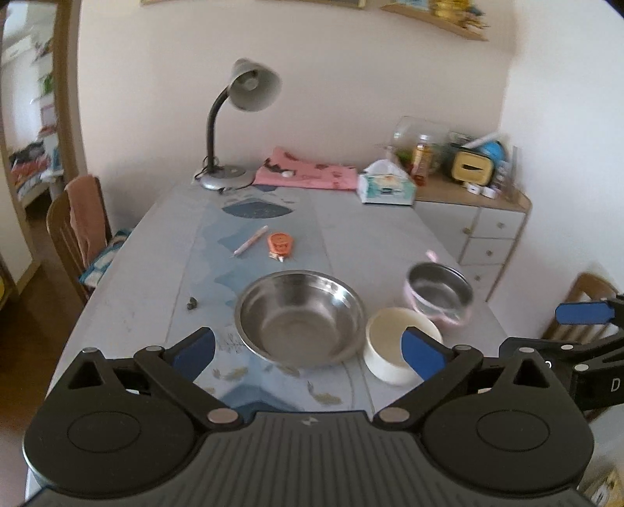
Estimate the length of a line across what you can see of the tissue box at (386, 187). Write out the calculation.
True size: about 8.7 cm
Edges: (386, 203), (387, 174)
Size in pixels = sqrt((387 - 386)^2 + (203 - 174)^2) = 29 px
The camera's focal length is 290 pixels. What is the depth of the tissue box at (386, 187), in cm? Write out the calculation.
Distance from the camera = focal length * true size / size in pixels = 290 * 8.7 / 29 = 87.0 cm
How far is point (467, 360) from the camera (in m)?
0.082
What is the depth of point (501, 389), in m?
0.061
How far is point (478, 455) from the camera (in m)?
0.041
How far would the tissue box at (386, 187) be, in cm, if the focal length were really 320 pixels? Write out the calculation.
Distance from the camera = focal length * true size / size in pixels = 320 * 8.7 / 29 = 96.0 cm
